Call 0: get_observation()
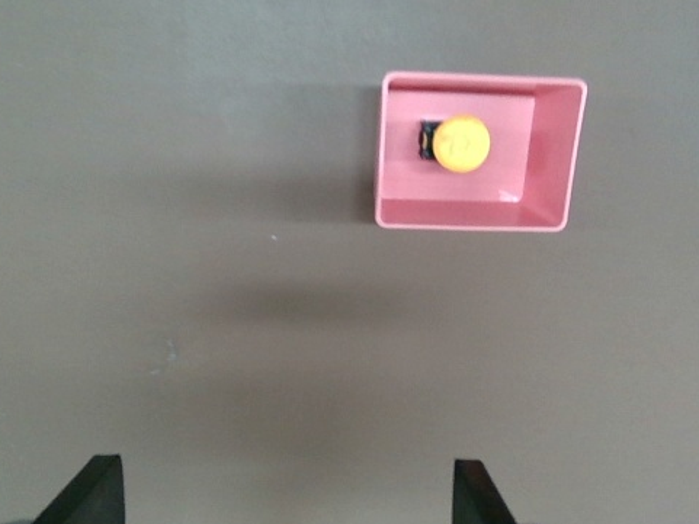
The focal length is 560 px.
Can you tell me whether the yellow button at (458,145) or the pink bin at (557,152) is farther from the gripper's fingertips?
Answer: The pink bin
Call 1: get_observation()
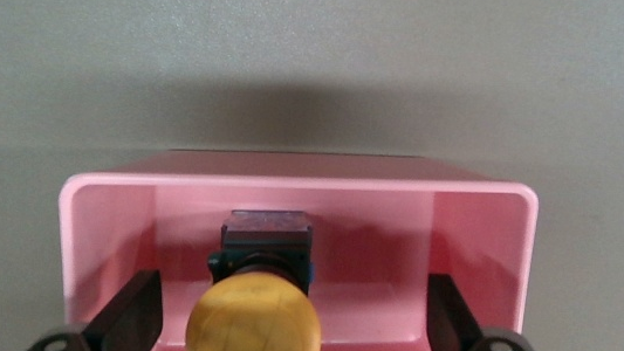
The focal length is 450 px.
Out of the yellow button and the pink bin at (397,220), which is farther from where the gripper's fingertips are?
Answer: The pink bin
